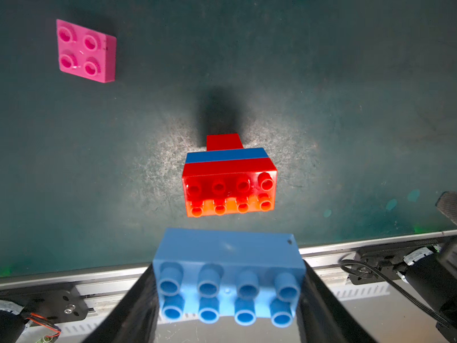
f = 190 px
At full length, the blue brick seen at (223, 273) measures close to 0.056 m.
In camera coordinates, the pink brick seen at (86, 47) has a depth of 0.136 m.
